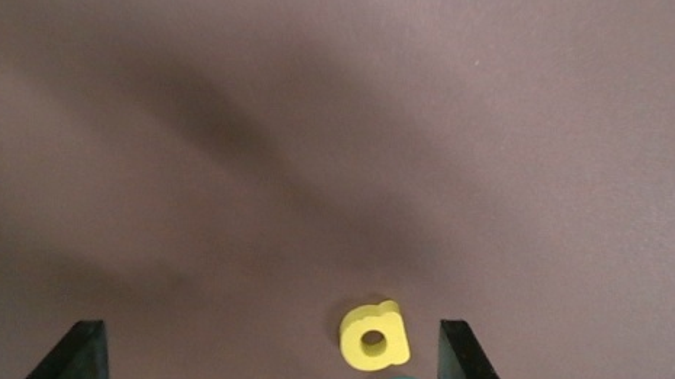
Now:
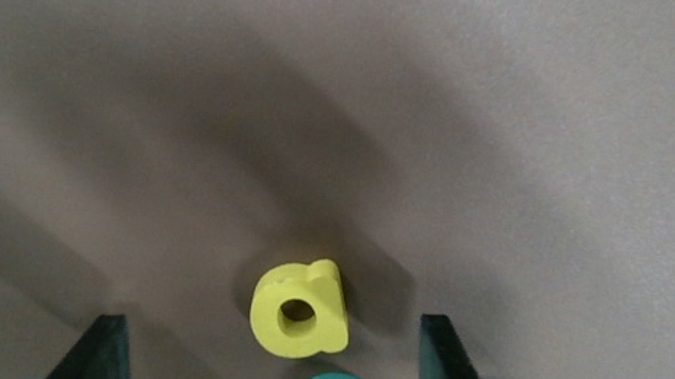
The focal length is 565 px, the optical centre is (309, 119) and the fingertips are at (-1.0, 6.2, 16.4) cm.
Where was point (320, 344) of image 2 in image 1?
[390, 359]
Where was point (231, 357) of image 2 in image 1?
[329, 374]
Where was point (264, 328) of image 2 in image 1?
[351, 353]
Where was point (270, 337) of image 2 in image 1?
[356, 358]
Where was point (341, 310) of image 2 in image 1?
[404, 334]
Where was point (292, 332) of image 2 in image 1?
[371, 353]
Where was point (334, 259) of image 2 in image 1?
[394, 297]
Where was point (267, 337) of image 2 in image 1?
[354, 358]
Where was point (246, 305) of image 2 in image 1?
[336, 338]
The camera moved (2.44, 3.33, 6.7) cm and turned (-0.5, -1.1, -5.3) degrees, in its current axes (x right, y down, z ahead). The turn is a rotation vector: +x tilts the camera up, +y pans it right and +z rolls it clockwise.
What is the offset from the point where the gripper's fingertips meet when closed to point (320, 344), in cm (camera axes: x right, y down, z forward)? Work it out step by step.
In image 1: (390, 359)
Lens distortion: small
Corrected for the turn = (390, 359) rotated by (0.5, 1.1, 5.3) degrees = (378, 361)
Parallax in x = 378 - 320 = 58 px
Pixels from centre = 378 - 309 = 69 px
Depth = (focal length * move right - pixels from centre * move ahead) / parallax = (565 * 2.44 - 69 * 6.7) / 58 = (1378.6 - 462.3) / 58 = 916.3 / 58 = 15.8 cm
Right of the camera = (x - centre x) * depth / focal length = (320 - 309) * 15.8 / 565 = 0.3 cm
Down from the camera = (y - centre y) * depth / focal length = (344 - 119) * 15.8 / 565 = 6.3 cm
From the fingertips = (right, down, depth) - fingertips = (0.3, 6.3, 15.8) - (-1.0, 6.2, 16.4) = (1.3, 0.1, -0.6) cm
Between the fingers? yes
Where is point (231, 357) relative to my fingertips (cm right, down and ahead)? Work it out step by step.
In image 1: (329, 374)
Lens distortion: small
Corrected for the turn = (329, 374) rotated by (0.5, 1.1, 5.3) degrees = (316, 369)
Parallax in x = 316 - 231 = 85 px
Pixels from centre = 316 - 309 = 7 px
Depth = (focal length * move right - pixels from centre * move ahead) / parallax = (565 * 2.44 - 7 * 6.7) / 85 = (1378.6 - 46.9) / 85 = 1331.7 / 85 = 15.7 cm
Right of the camera = (x - centre x) * depth / focal length = (231 - 309) * 15.7 / 565 = -2.2 cm
Down from the camera = (y - centre y) * depth / focal length = (357 - 119) * 15.7 / 565 = 6.6 cm
From the fingertips = (right, down, depth) - fingertips = (-2.2, 6.6, 15.7) - (-1.0, 6.2, 16.4) = (-1.2, 0.4, -0.7) cm
Between the fingers? yes
